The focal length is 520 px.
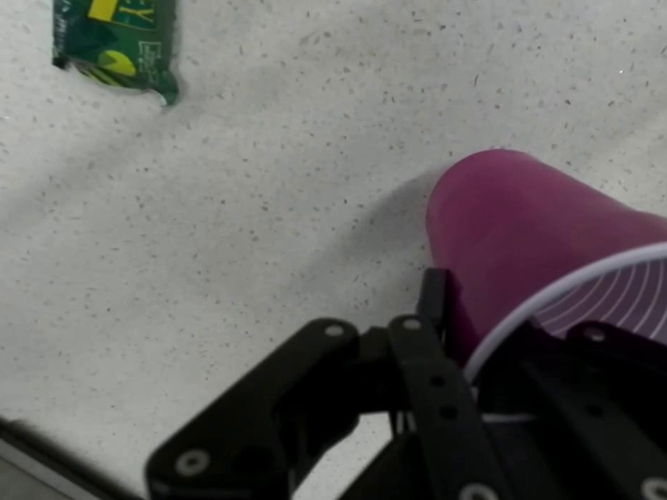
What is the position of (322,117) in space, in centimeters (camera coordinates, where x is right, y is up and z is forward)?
(-0.5, 6.1, 23.7)

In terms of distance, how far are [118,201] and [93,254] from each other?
3.8 centimetres

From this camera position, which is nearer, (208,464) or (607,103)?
(208,464)

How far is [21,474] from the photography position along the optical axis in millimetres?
331

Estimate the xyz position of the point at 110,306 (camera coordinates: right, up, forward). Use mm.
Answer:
(-126, -32, 298)

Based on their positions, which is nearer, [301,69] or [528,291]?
[528,291]

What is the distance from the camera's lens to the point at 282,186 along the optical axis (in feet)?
0.840

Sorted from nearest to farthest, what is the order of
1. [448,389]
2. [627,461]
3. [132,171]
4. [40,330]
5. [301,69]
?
[627,461] → [448,389] → [301,69] → [132,171] → [40,330]

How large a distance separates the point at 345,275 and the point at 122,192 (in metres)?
0.121

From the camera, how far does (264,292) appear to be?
11.49 inches

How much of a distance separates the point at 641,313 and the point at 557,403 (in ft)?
0.356

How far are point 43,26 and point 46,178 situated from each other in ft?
0.233

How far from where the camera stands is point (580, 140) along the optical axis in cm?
24.3

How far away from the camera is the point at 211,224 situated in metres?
0.268

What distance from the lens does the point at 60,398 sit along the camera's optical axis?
34.1 cm

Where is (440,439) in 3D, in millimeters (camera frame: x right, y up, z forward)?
(17, -30, 83)

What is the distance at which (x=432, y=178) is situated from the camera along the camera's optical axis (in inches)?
9.99

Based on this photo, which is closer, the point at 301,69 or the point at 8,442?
the point at 301,69

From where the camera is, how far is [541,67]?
225 millimetres

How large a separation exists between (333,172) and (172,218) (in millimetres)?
86

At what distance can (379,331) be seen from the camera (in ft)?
0.442

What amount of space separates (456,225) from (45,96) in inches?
7.40

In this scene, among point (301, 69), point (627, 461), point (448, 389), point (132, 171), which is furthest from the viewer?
point (132, 171)
